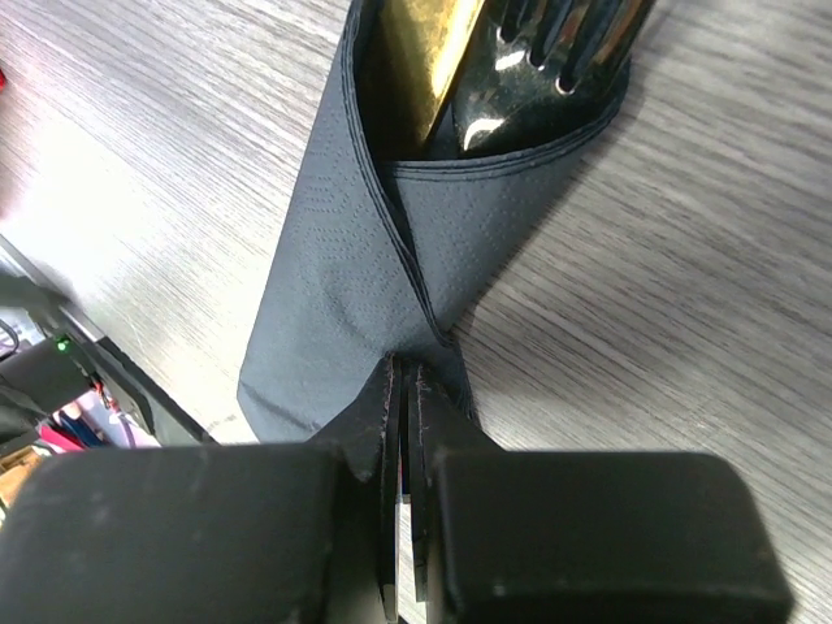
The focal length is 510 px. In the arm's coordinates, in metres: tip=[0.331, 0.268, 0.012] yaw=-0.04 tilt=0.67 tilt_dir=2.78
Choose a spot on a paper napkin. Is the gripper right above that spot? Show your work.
Paper napkin: at (351, 299)
Going straight down, the gripper lands at: (416, 365)
Gap right in the picture ≈ -0.015 m
Gap up in the picture ≈ 0.023 m
Picture right, in the arm's axes = (cos(yaw), sin(yaw)) = (cos(-0.04), sin(-0.04)) = (0.999, -0.040)
Picture up, in the arm's axes = (-sin(yaw), cos(yaw)) = (0.040, 0.999)
Move = gap right × picture right + gap up × picture up = -0.015 × (0.999, -0.040) + 0.023 × (0.040, 0.999) = (-0.014, 0.024) m
Target = tip + move = (0.331, 0.268) + (-0.014, 0.024) = (0.317, 0.292) m
Distance to move = √((-0.014)² + 0.024²) = 0.028 m
Lined up (within 0.02 m)? 0.028 ≥ 0.02, so no
